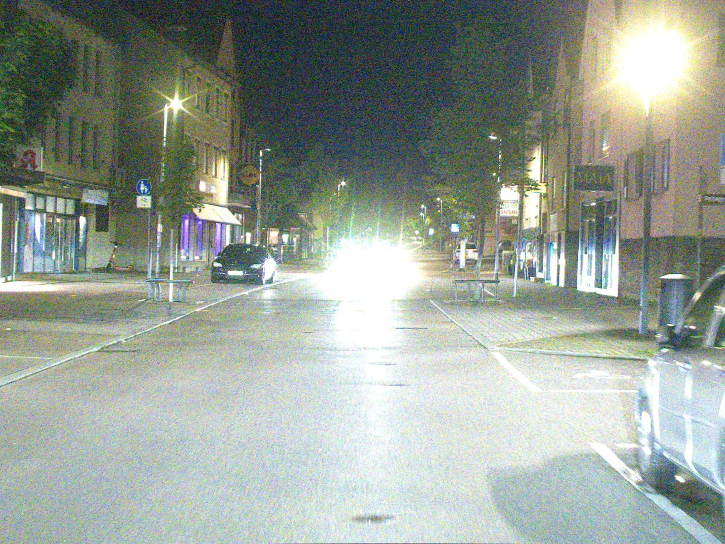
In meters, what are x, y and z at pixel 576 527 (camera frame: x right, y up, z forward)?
(1.20, -1.42, 8.66)

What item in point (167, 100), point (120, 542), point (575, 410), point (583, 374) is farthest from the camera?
point (167, 100)

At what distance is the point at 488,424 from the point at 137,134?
55074 millimetres

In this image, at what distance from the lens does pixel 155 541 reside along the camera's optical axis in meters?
8.13

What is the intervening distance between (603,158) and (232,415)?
3826 centimetres

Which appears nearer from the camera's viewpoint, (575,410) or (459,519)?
(459,519)

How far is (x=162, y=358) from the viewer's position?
21533 millimetres

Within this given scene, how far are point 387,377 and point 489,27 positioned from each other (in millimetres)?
24392

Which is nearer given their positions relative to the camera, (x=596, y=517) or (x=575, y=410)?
(x=596, y=517)

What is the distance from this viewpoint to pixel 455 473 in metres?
10.7

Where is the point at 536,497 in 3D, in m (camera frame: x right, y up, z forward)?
(1.10, -1.41, 9.78)

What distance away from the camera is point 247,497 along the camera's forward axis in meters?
9.59

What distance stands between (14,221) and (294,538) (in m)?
40.8

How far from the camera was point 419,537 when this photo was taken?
8.30 meters

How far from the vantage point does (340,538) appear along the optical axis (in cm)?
824

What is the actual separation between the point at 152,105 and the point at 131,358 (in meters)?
46.9

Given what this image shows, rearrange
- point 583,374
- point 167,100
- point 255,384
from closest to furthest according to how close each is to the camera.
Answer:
point 255,384 → point 583,374 → point 167,100

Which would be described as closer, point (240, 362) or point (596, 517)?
point (596, 517)

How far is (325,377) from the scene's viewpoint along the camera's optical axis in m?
18.5

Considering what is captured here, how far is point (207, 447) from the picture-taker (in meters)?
12.0

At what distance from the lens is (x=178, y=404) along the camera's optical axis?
15124 millimetres

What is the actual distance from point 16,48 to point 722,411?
18.9 m

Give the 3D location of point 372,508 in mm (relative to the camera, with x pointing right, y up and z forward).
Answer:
(57, -1384, 9156)
